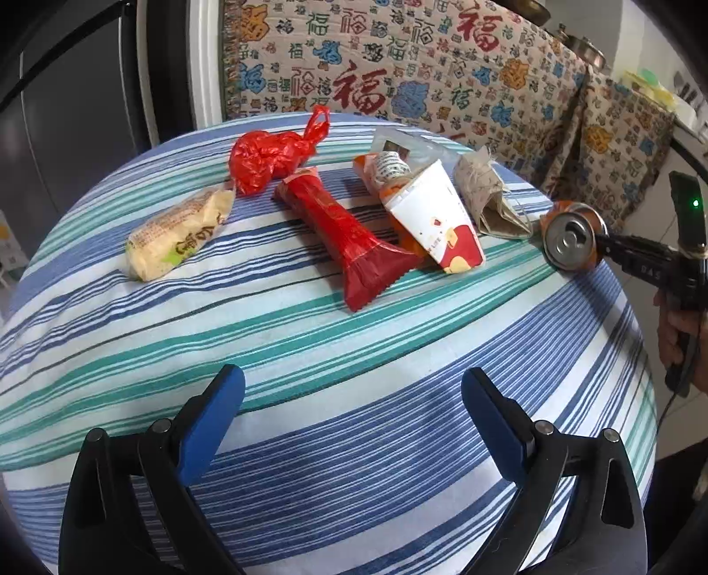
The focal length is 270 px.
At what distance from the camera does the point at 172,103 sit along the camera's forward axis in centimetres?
35.6

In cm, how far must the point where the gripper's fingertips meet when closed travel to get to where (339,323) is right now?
2.2

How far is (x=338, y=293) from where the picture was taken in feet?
0.497

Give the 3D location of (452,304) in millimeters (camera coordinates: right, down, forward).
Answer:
(60, 7, 157)

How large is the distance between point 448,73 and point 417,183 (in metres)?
0.562

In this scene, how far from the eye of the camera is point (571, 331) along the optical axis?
0.511 feet

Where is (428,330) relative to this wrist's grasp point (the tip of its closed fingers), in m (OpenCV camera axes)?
(0.042, -0.015, 0.013)

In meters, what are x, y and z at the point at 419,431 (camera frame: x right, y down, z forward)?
(0.030, 0.062, 0.109)

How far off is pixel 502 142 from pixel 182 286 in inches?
32.17

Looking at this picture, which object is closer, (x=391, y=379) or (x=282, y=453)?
(x=282, y=453)

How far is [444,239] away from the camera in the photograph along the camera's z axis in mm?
157

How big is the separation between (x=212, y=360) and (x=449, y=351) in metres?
0.120

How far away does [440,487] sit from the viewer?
0.301 feet

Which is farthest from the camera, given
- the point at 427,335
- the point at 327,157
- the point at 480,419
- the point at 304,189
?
the point at 327,157

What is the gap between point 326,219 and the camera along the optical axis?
0.150 meters

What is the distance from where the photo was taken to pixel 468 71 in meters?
0.437

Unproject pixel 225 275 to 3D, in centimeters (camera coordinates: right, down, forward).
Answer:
(-7.4, -1.0, 15.0)

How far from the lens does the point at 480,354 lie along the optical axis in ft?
0.451

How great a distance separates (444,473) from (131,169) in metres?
0.411

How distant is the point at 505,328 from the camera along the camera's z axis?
0.151 m

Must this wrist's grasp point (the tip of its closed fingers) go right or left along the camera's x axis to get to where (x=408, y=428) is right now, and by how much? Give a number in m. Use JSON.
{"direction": "right", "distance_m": 0.026}

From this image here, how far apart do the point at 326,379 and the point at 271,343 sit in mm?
32

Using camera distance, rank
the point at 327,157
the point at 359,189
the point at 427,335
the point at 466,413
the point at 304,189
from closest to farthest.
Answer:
1. the point at 466,413
2. the point at 427,335
3. the point at 304,189
4. the point at 359,189
5. the point at 327,157

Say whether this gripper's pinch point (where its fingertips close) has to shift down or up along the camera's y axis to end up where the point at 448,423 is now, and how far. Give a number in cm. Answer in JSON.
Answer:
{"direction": "down", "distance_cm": 2.6}

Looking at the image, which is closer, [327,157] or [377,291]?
[377,291]

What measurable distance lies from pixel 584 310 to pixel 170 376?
0.298 m
